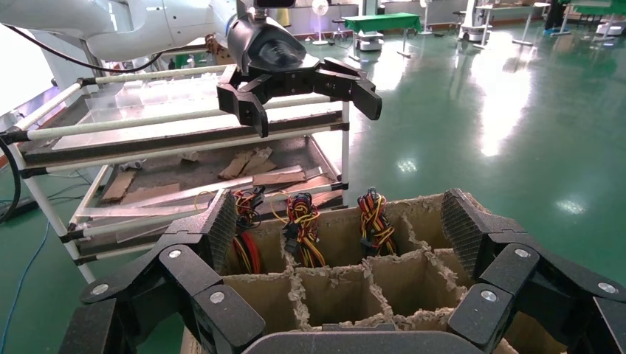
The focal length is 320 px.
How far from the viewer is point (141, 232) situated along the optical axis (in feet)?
4.138

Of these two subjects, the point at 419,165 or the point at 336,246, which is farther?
the point at 419,165

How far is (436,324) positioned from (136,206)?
54.44 inches

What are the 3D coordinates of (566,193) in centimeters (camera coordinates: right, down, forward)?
(168.4, 9.0, 214.4)

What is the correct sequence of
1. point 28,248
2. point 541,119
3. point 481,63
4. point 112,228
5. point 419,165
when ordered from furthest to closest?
point 481,63
point 541,119
point 419,165
point 28,248
point 112,228

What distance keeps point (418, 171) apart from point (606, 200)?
1188mm

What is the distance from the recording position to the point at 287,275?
401 millimetres

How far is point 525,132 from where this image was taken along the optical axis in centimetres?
293.9

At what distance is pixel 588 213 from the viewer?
6.441 feet

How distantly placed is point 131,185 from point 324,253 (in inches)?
54.83

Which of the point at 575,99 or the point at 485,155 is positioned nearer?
the point at 485,155

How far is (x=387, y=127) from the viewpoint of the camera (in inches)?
122.07

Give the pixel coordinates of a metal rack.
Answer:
[170, 147]

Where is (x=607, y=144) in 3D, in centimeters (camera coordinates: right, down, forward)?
(247.6, -30.1, 270.6)

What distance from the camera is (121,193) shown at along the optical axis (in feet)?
4.884

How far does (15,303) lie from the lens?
1516mm

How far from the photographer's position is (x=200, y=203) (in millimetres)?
1414

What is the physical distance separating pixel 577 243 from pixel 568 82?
3.394m
